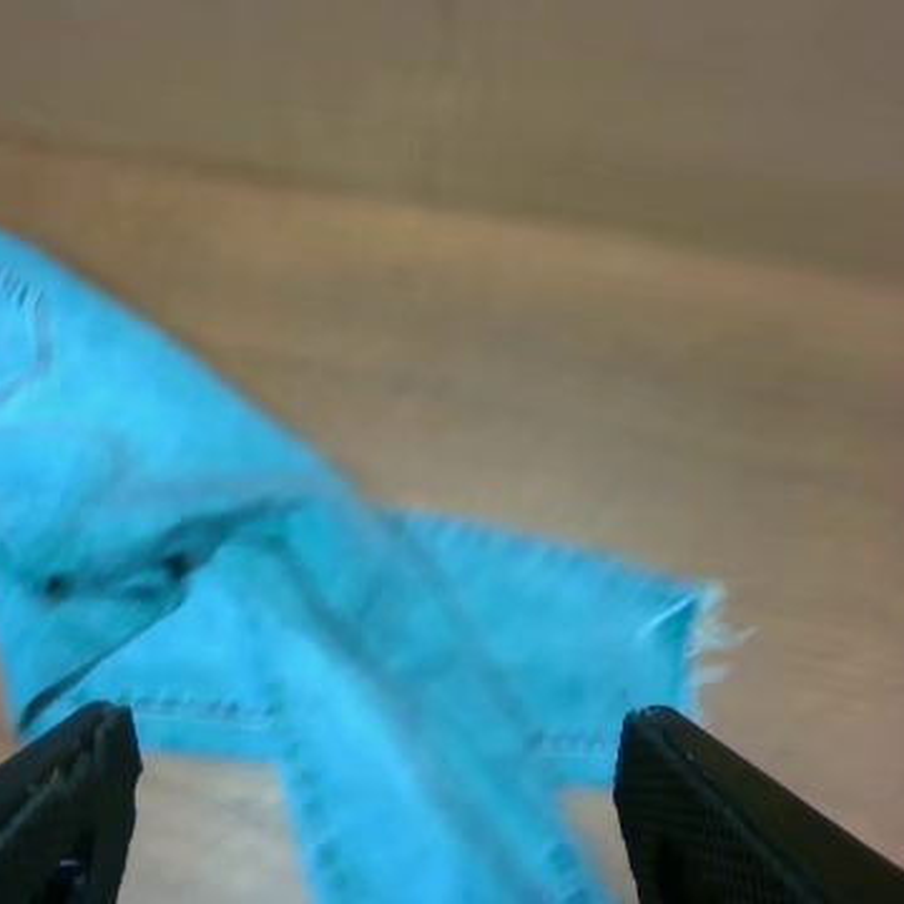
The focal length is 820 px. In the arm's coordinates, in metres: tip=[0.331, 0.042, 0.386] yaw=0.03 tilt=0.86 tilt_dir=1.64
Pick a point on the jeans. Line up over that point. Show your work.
Jeans: pixel (307, 606)
Spot straight below the gripper: (407, 803)
Error right in the image ≈ -0.062 m
Error up in the image ≈ 0.112 m
Image right, in the arm's axes = (cos(yaw), sin(yaw)) = (cos(0.03), sin(0.03)) = (1.000, 0.030)
Image up, in the arm's axes = (-sin(yaw), cos(yaw)) = (-0.030, 1.000)
Move = error right · image right + error up · image up = -0.062 · (1.000, 0.030) + 0.112 · (-0.030, 1.000) = (-0.065, 0.110) m
New position = tip + move = (0.331, 0.042) + (-0.065, 0.110) = (0.266, 0.152) m
Distance to move = √((-0.065)² + 0.110²) = 0.128 m
Lined up already (within 0.02 m)? 0.128 ≥ 0.02, so no
